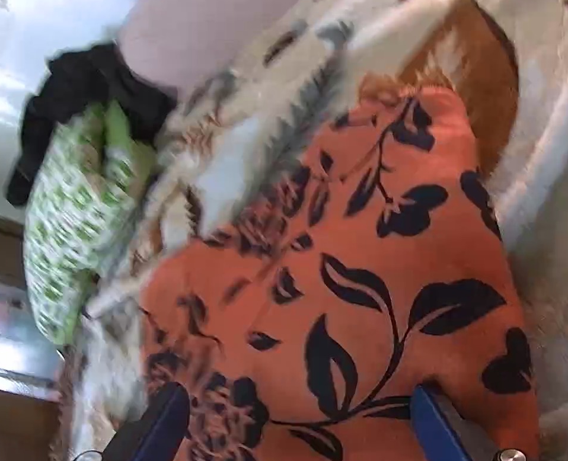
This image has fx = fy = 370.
Input: Which one is closer up, point (x=316, y=320) or point (x=430, y=15)?
Output: point (x=316, y=320)
Input: From where this photo was taken, how far away is point (x=420, y=329)? A rough figure will do. Don't use digits.
Output: ten centimetres
Input: Which sits closer to the camera, point (x=458, y=79) or point (x=503, y=201), in this frame?
Output: point (x=503, y=201)
Input: how far between point (x=458, y=79) and point (x=503, y=201)
A rough figure will do. Don't use digits.
Output: seven centimetres
Input: Depth estimate for point (x=528, y=213), please. A rough figure will do. Don't use digits.
Output: eleven centimetres
Input: Let me know the depth of point (x=256, y=31). A rough figure will do. Don't use digits.
Output: thirty-eight centimetres
